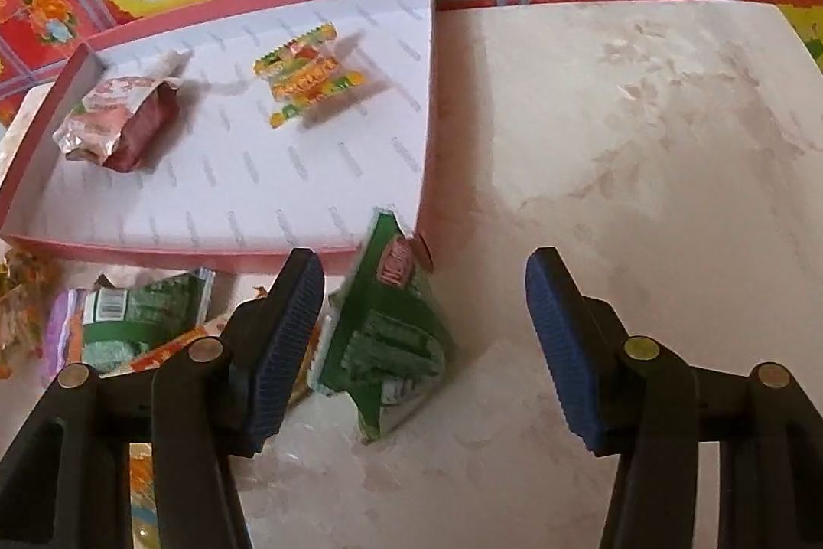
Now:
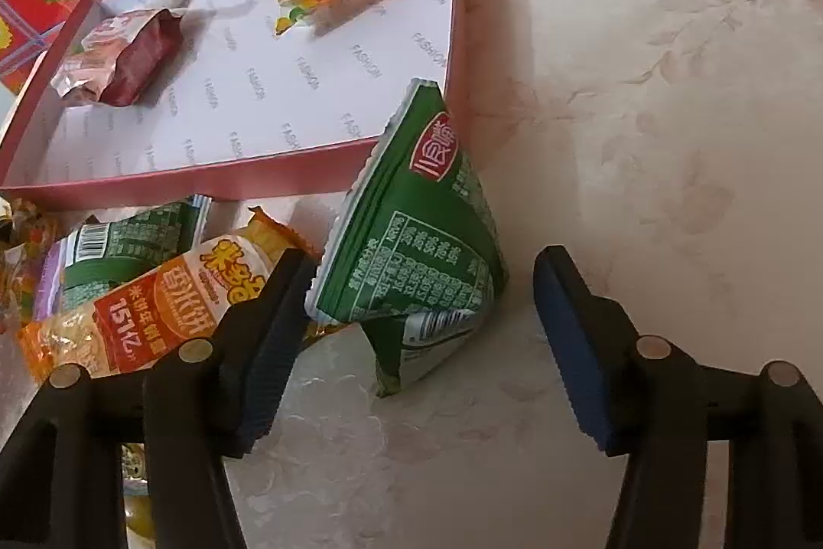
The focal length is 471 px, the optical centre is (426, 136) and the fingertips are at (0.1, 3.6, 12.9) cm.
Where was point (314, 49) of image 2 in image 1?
[303, 140]
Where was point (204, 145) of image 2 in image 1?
[204, 221]
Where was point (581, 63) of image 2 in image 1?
[532, 175]
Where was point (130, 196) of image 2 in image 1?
[134, 259]
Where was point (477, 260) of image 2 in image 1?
[433, 342]
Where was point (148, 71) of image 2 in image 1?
[147, 139]
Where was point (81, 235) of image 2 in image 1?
[99, 297]
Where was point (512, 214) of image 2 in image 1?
[466, 306]
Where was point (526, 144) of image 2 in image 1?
[481, 247]
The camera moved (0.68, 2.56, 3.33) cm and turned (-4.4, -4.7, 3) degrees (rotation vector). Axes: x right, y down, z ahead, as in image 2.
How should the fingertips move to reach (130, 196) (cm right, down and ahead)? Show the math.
Same point in image 1: (134, 259)
Lens distortion: significant, but it mostly cancels in the depth
Without the rotation = (134, 259) rotated by (4.4, 4.7, -3) degrees = (195, 230)
Parallax in x = 195 - 130 = 65 px
Pixels from centre = 195 - 426 = -231 px
Depth = (focal length * move right - pixels from centre * move ahead) / parallax = (471 * 0.68 - (-231) * 3.33) / 65 = (320.28 - (-769.23)) / 65 = 1089.51 / 65 = 16.8 cm
Right of the camera ≈ -12.4 cm
Down from the camera ≈ 2.5 cm
Offset = (right, down, depth) - fingertips = (-12.4, 2.5, 16.8) - (0.1, 3.6, 12.9) = (-12.5, -1.1, 3.9) cm
Between the fingers? no
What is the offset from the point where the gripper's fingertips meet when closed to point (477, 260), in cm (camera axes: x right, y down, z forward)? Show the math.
Same point in image 1: (433, 342)
Lens distortion: too large to triangulate
Depth by eye ≈ 10.2 cm
Right of the camera = (x - centre x) * depth / focal length = (477 - 426) * 10.2 / 471 = 1.1 cm
Down from the camera = (y - centre y) * depth / focal length = (260 - 136) * 10.2 / 471 = 2.7 cm
Offset = (right, down, depth) - fingertips = (1.1, 2.7, 10.2) - (0.1, 3.6, 12.9) = (1.0, -0.9, -2.7) cm
Between the fingers? maybe
